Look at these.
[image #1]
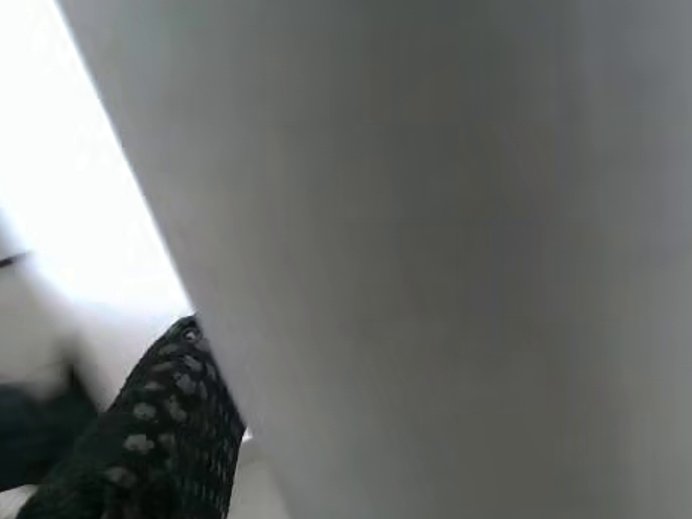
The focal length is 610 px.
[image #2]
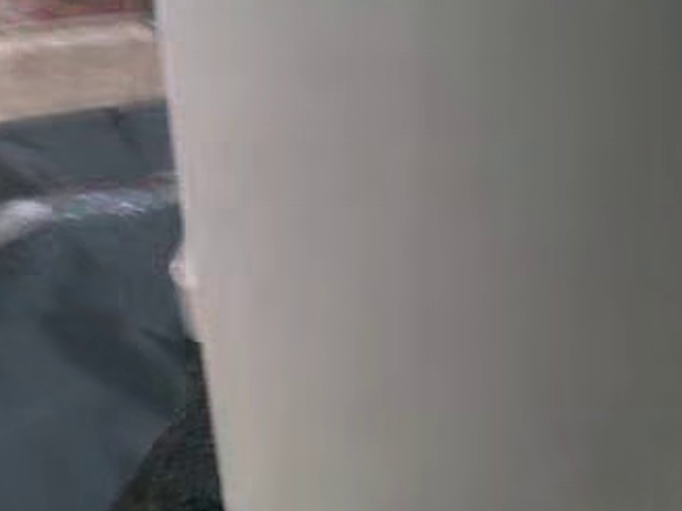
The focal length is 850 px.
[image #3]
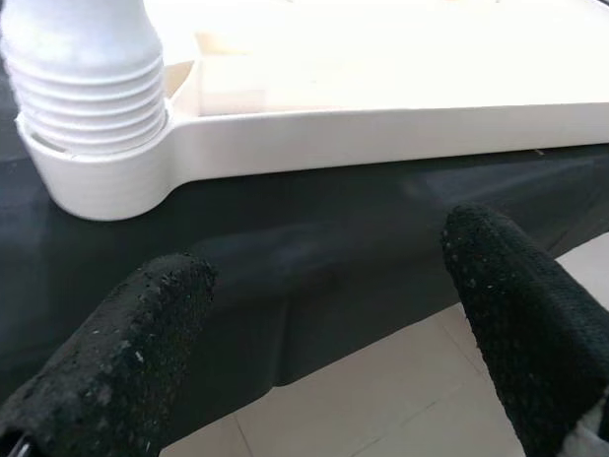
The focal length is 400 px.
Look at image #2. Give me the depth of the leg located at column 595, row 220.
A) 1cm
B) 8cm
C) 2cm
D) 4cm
D)

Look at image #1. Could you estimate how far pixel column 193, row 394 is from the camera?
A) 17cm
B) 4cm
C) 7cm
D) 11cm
C)

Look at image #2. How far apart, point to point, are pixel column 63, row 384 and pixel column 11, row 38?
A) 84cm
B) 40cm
A)

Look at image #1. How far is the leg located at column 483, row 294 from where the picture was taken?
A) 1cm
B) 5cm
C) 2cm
B)

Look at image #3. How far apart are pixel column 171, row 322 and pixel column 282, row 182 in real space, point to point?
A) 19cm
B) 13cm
B)

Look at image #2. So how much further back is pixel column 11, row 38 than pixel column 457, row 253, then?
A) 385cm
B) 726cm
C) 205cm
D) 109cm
D)

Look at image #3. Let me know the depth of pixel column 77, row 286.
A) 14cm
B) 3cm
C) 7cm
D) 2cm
A)

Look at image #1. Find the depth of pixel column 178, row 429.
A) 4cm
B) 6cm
B)

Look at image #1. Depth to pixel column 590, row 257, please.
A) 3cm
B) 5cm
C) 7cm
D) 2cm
B)

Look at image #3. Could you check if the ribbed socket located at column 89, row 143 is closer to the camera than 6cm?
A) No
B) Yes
A)

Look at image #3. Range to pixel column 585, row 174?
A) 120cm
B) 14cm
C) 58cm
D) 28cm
D)

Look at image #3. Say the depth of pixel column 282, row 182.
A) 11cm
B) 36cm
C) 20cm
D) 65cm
C)

